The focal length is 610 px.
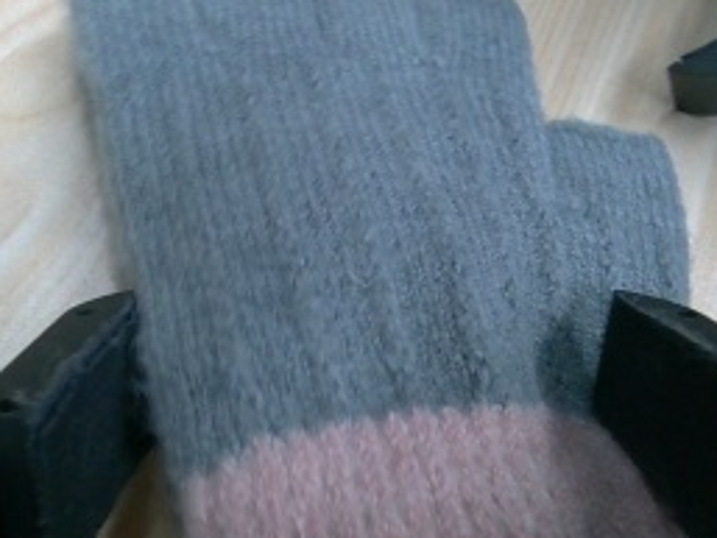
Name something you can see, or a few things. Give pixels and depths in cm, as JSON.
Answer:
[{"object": "pink cuff", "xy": [378, 519], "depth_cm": 7.9}]

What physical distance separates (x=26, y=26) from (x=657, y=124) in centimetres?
14.8

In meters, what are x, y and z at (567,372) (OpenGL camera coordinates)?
(0.033, -0.016, -0.097)

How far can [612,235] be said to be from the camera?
0.348 ft

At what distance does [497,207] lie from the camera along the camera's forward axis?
0.337 feet

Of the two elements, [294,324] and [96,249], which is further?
[96,249]

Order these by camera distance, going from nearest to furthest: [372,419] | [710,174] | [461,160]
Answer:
[372,419], [461,160], [710,174]

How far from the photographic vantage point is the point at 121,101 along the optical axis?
0.099 meters

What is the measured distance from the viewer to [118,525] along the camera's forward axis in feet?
0.289

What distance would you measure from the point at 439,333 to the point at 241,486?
0.036 meters

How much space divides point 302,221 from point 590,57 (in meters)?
0.105

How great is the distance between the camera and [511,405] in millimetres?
90

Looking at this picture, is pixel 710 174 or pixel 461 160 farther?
pixel 710 174

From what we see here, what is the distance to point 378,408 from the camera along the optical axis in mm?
85

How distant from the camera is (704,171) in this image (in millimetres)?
152

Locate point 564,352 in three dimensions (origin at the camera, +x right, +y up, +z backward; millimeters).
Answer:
(33, -13, -98)

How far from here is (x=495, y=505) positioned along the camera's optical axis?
0.083 metres

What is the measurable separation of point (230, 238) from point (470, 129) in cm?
4.8
